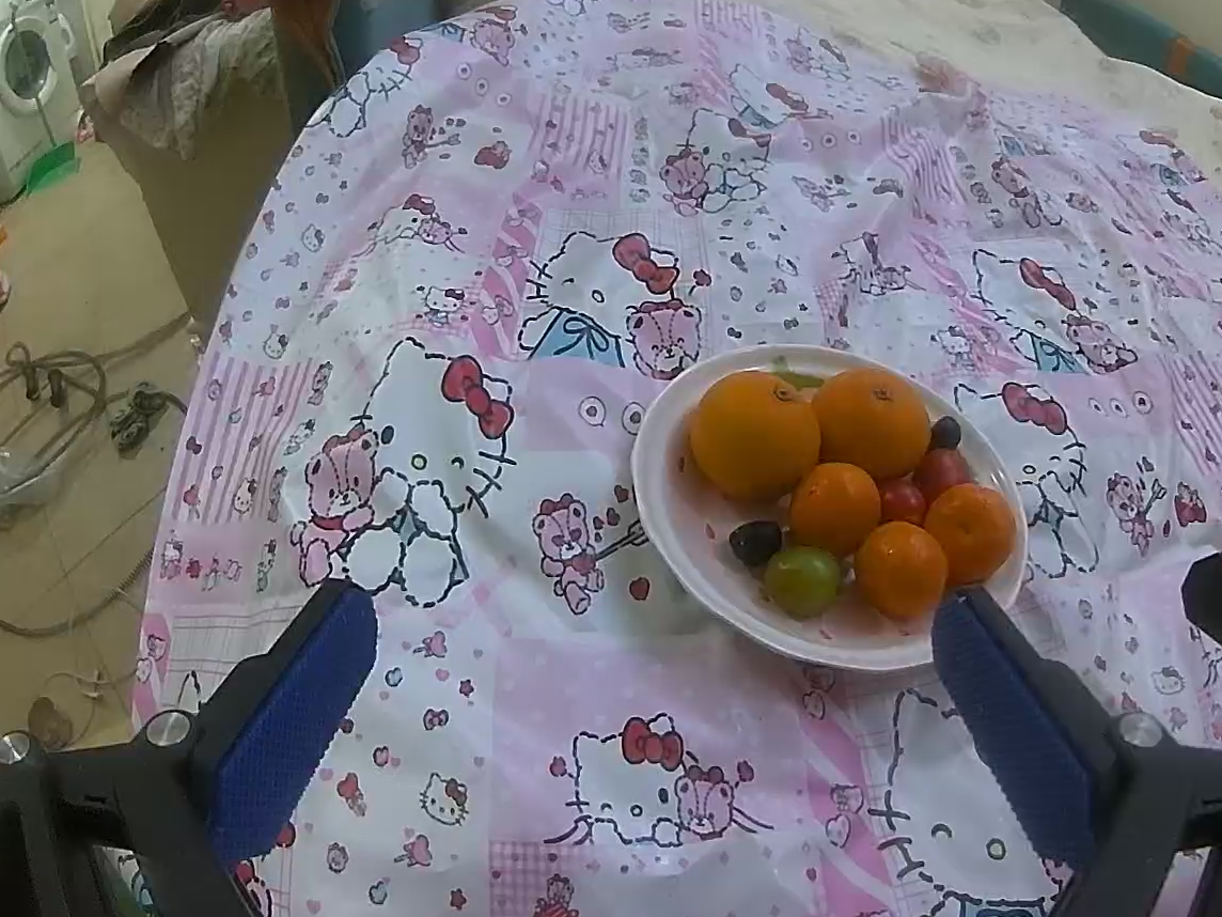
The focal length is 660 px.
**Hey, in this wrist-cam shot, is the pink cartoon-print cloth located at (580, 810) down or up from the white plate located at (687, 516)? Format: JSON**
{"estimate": "down"}

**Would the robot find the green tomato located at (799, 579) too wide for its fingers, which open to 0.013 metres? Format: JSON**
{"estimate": true}

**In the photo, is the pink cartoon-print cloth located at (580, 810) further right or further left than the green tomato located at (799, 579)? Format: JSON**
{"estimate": "left"}

